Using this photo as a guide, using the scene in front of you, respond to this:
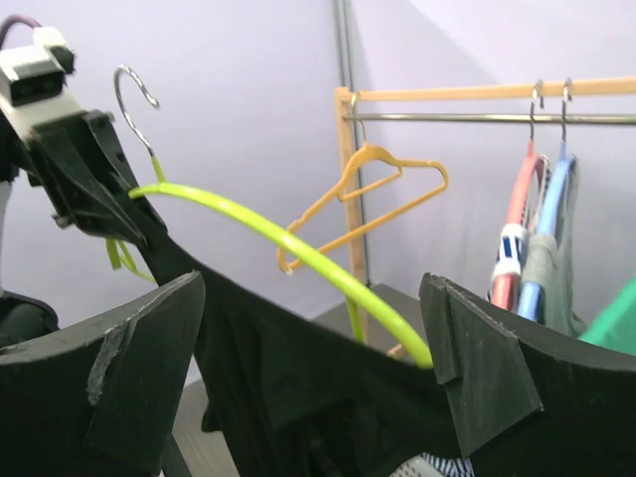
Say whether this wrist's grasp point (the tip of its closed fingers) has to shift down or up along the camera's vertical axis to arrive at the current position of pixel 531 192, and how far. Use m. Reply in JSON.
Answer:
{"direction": "up", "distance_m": 0.062}

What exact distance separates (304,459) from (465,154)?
71.2 centimetres

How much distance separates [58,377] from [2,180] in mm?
473

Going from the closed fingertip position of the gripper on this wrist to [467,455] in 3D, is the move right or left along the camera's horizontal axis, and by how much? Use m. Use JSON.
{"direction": "right", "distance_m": 0.045}

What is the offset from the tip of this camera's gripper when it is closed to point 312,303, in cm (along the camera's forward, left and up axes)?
(102.1, 1.8, -17.9)

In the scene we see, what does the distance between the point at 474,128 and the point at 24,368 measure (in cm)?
86.3

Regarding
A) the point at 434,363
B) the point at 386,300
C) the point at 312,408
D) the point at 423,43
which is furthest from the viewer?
the point at 386,300

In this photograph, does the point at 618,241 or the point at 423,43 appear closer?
the point at 618,241

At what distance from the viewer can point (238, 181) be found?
935 millimetres

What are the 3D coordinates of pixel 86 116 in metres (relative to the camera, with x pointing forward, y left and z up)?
(0.342, 0.206, 0.108)

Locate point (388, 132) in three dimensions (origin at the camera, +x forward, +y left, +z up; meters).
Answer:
(1.001, -0.177, 0.271)

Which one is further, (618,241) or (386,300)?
(386,300)

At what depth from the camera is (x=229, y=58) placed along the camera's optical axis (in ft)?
2.779

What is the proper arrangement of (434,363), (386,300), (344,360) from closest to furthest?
(434,363), (344,360), (386,300)

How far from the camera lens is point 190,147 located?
2.783ft

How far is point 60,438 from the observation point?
0.070 meters

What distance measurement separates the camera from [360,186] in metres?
1.138

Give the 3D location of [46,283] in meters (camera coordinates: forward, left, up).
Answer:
(0.750, 0.532, -0.089)

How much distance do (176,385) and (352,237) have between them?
1.827 feet

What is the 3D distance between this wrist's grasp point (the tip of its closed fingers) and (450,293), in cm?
5.2

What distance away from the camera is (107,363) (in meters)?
0.084

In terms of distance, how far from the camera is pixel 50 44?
1.042ft

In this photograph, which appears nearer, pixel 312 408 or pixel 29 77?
pixel 312 408

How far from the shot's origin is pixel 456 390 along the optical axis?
0.118m

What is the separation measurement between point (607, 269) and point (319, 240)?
0.681 meters

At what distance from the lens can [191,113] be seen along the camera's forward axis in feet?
2.728

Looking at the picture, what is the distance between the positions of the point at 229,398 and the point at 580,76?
2.299ft
